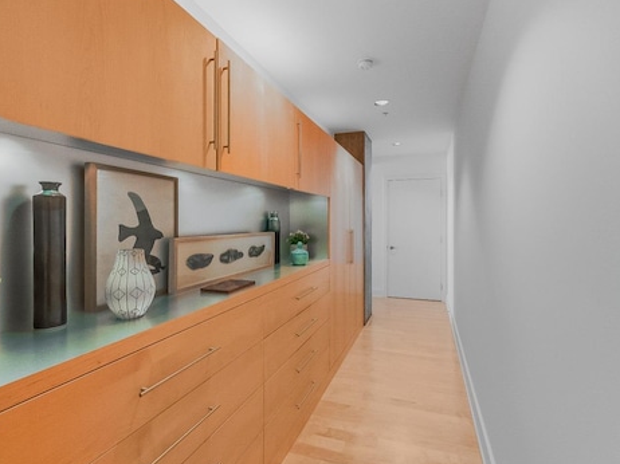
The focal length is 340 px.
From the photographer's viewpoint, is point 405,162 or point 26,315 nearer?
point 26,315

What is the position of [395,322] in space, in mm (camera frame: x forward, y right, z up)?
(4641, 1151, -1213)

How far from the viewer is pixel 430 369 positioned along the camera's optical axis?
3199mm

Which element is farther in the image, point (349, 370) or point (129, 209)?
point (349, 370)

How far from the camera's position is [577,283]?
798 mm

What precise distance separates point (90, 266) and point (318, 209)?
78.8 inches

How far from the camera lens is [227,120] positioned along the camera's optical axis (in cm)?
147

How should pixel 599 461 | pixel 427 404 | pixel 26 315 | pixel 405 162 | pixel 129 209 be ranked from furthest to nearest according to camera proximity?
pixel 405 162, pixel 427 404, pixel 129 209, pixel 26 315, pixel 599 461

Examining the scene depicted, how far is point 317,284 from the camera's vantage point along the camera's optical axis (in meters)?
2.55

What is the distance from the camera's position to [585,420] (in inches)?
29.9

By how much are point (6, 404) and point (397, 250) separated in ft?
19.3

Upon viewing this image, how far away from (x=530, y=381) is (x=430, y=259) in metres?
4.97

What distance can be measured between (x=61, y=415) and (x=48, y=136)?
748 millimetres

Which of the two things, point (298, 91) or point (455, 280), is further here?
point (455, 280)

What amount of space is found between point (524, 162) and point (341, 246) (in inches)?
86.4

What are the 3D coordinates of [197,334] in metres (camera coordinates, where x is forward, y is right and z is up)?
(1.22, -0.40, -0.36)

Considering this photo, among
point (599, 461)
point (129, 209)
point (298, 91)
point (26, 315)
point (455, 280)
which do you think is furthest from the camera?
point (455, 280)

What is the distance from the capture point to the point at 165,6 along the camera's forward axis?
115 centimetres

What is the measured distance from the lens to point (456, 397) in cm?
269

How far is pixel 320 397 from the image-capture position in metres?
2.64

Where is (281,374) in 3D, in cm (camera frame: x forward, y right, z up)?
(190, -16, -78)

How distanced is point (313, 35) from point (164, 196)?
1.41 m

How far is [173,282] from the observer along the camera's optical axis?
1.56 m
